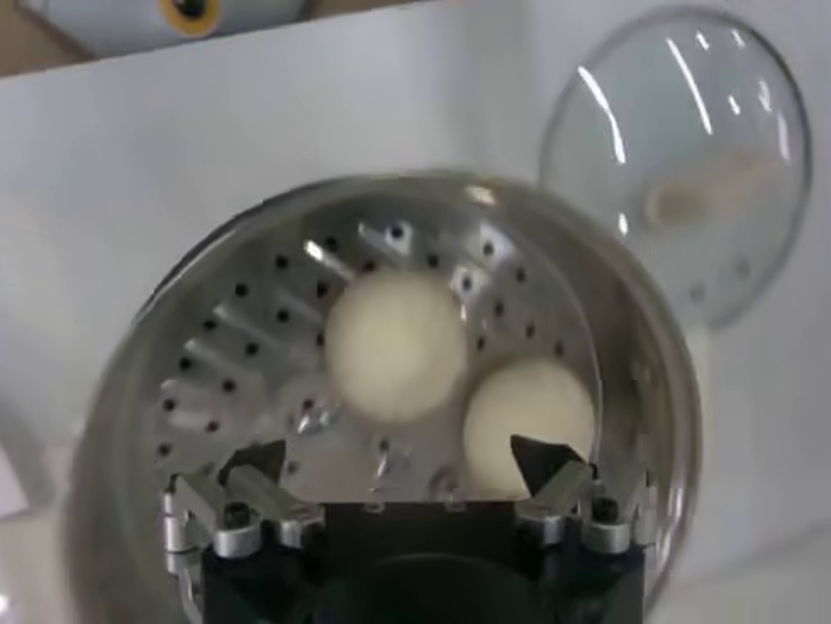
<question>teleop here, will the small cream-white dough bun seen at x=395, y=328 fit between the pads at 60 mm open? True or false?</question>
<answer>False.</answer>
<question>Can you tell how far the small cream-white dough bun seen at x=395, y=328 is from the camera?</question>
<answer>272 mm.</answer>
